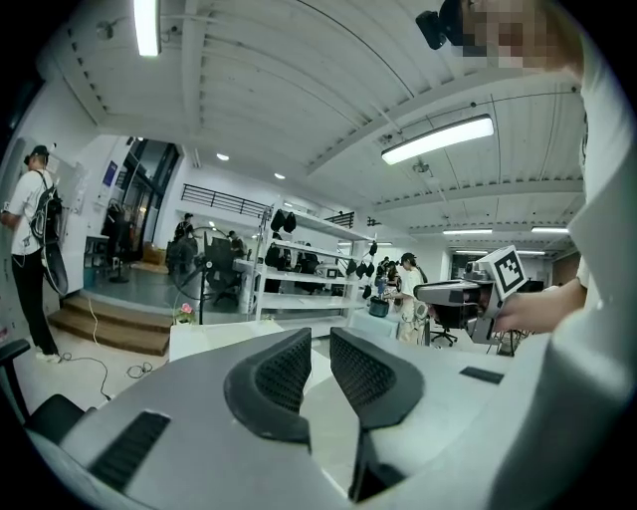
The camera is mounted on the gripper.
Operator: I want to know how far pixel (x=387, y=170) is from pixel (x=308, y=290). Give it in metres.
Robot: 2.91 meters
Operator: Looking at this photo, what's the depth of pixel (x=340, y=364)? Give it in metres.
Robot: 0.09 meters
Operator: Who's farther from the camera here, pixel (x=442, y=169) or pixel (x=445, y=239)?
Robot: Pixel (x=445, y=239)
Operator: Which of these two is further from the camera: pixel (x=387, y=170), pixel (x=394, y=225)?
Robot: Pixel (x=394, y=225)
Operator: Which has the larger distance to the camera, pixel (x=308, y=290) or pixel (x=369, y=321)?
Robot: Pixel (x=308, y=290)
